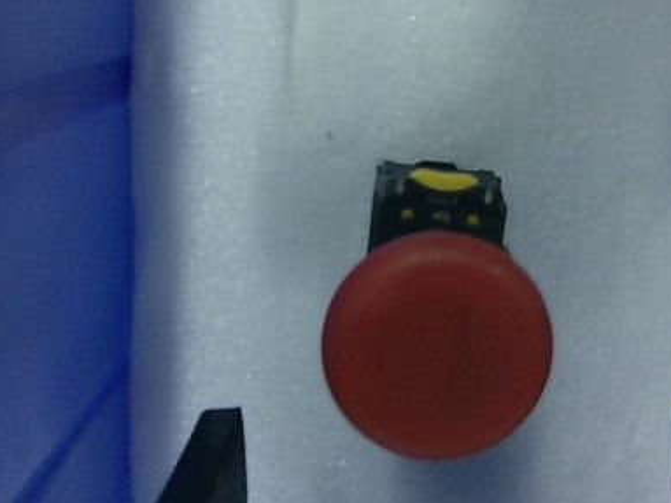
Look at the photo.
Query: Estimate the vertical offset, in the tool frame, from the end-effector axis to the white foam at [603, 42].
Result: Up 7.7 centimetres.
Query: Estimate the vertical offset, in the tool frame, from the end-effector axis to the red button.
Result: Up 2.9 centimetres.
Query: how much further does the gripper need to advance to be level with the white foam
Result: Roughly 5.1 centimetres.
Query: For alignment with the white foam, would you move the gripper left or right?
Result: Right.
